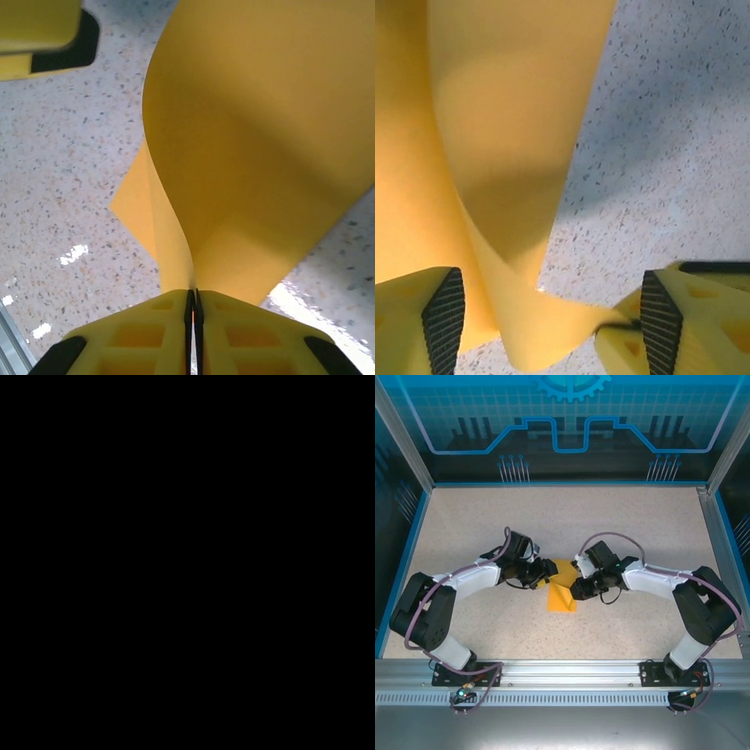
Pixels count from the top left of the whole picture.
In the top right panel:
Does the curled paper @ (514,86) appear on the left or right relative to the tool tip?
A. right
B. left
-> B
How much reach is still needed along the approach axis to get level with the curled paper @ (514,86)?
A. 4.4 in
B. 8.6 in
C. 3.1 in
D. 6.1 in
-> C
